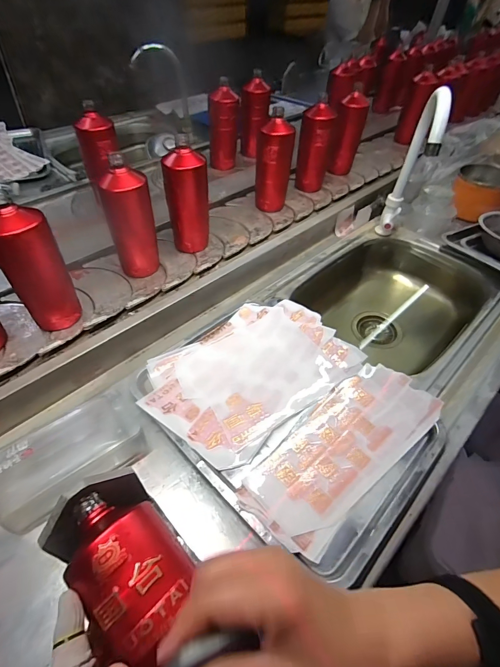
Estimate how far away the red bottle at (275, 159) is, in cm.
80.4
